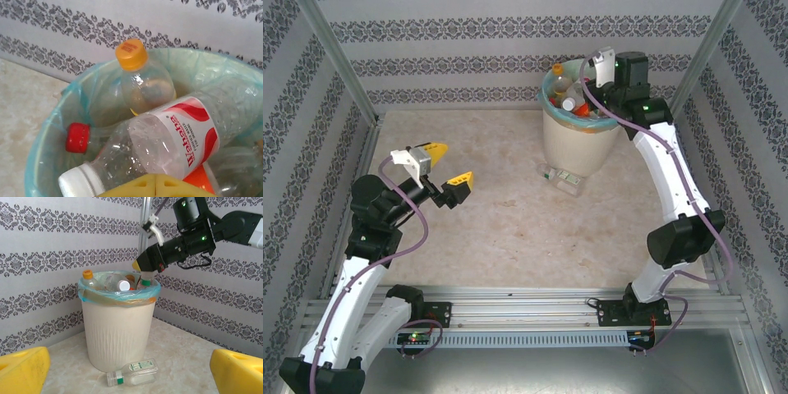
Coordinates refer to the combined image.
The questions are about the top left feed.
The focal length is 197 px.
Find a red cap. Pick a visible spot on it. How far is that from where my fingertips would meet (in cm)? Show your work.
Where the fingertips would meet: at (156, 184), depth ~ 9.3 cm
Red cap: at (77, 137), depth ~ 18.5 cm
Forward = object depth - fingertip depth = 18.5 - 9.3 = 9.2 cm
Right of the fingertips ~ -7.4 cm
Down from the fingertips ~ -0.9 cm
Total distance = sqrt(forward**2 + right**2 + down**2) = sqrt(9.2**2 + (-7.4)**2 + (-0.9)**2) = 11.8 cm
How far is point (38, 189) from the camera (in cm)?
13.6
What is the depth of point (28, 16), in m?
0.463
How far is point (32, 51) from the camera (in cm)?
56.1
